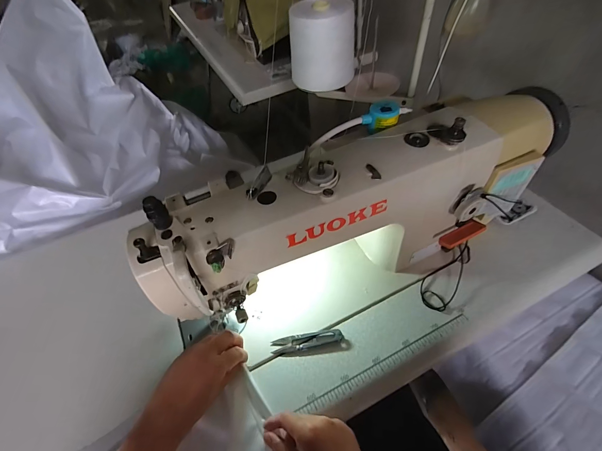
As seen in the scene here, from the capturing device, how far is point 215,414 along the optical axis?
381 millimetres

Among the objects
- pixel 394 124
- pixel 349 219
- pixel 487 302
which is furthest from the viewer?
pixel 487 302

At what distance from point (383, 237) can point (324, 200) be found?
179 mm

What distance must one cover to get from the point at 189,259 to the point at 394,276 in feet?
1.121

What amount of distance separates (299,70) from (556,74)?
1.898 ft

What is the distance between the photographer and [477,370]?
61.4cm

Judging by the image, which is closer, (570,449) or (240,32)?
(570,449)

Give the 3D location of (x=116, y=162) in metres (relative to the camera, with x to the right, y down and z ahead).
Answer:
(-0.507, -0.173, 0.819)

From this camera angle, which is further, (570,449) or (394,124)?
(570,449)

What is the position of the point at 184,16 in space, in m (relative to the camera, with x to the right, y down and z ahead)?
(-0.624, -1.125, 1.602)

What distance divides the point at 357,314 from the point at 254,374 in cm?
17.5

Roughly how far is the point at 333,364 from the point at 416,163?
11.42 inches

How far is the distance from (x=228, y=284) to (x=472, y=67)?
3.145ft

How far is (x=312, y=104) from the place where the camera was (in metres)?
1.283

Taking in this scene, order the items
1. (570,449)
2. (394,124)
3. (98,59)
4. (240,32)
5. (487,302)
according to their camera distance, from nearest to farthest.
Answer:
(394,124) → (487,302) → (570,449) → (98,59) → (240,32)

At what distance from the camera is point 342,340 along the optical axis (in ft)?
1.429

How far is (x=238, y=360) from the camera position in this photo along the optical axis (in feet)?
1.254

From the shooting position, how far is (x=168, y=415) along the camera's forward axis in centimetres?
32.0

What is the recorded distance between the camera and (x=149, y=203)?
28.3cm

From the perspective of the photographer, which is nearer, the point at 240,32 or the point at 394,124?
the point at 394,124

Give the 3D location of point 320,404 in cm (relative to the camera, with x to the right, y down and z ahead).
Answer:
(2.6, 23.4, 38.9)

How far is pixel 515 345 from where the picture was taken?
1.991ft

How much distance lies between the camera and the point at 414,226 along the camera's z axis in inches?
16.86
